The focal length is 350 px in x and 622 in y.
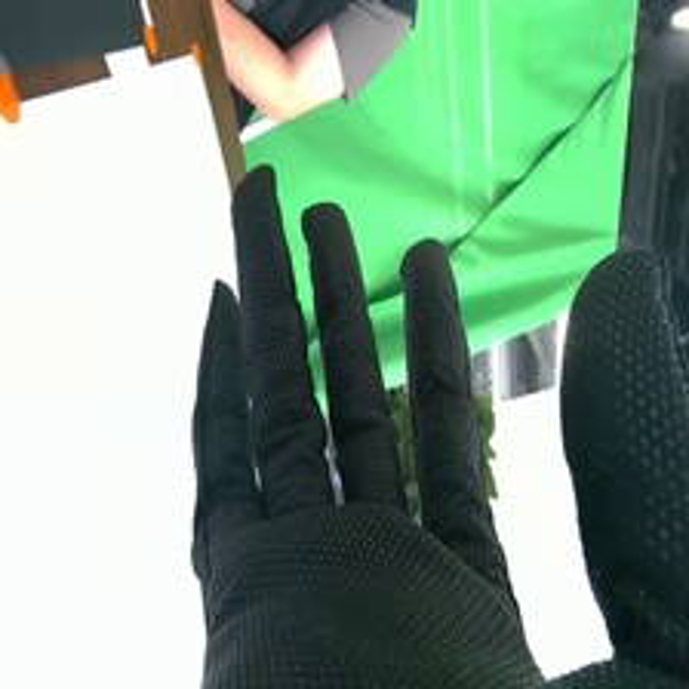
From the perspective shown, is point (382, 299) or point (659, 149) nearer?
point (382, 299)

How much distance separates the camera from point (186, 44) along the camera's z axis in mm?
320

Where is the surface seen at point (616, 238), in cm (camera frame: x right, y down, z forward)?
(103.1, -22.4, 132.1)

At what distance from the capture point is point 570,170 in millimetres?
1256

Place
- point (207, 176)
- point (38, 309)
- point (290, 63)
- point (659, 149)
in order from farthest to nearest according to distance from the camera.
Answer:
point (659, 149) > point (290, 63) > point (207, 176) > point (38, 309)

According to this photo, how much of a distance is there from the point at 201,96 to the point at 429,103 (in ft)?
3.556

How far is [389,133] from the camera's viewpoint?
1.292 metres

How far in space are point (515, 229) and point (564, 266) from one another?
0.735 feet

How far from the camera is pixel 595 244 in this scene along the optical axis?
133.2cm

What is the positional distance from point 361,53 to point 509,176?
0.777 meters

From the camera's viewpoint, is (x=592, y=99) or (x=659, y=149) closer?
(x=592, y=99)

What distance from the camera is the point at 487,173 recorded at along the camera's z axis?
1.285 metres

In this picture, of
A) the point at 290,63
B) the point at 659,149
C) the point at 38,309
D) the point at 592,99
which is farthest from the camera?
the point at 659,149

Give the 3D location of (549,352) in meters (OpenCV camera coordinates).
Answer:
(1.526, 0.043, 2.624)

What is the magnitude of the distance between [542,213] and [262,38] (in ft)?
3.606

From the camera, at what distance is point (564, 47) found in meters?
1.158

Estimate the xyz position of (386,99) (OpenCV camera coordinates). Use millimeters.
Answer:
(139, -498, 1267)

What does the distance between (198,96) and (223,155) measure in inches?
1.70

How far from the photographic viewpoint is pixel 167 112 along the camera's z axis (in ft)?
0.896

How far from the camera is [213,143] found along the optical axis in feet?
1.095

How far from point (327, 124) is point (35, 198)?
121.5 cm

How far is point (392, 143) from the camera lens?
1298mm
